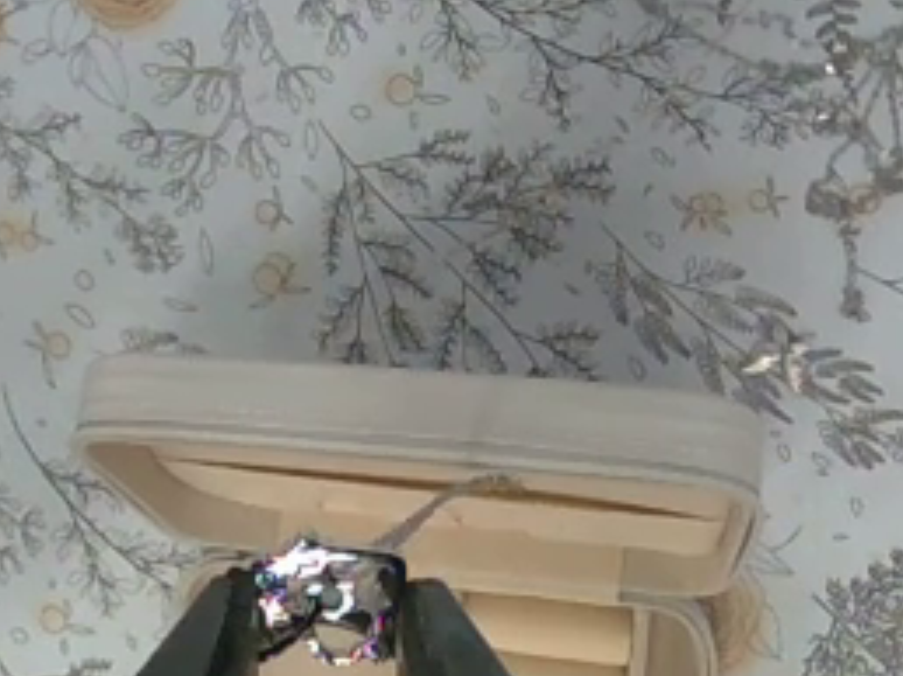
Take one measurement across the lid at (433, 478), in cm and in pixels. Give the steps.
Physical size ~ 15.2 cm
Opposite edges: (77, 451), (754, 503)
Size in pixels = sqrt((754 - 77)**2 + (503 - 451)**2) = 679 px
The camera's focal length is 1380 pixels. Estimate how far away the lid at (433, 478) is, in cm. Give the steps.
Distance = focal length * physical size / size in pixels = 1380 * 15.2 / 679 = 30.9 cm
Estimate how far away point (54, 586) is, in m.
0.448
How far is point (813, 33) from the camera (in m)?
0.377
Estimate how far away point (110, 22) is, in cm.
42.7
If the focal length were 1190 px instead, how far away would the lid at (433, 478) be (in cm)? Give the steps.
Distance = focal length * physical size / size in pixels = 1190 * 15.2 / 679 = 26.6 cm
